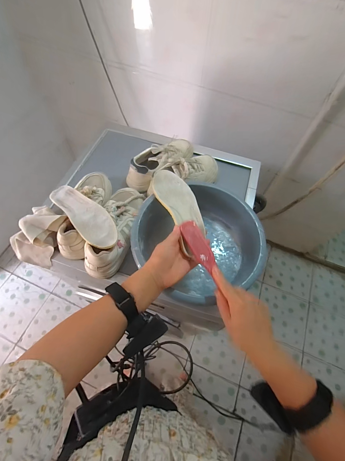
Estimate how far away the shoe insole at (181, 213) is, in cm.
48.0
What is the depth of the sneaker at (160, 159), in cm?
65.0
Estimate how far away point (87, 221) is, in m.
0.514
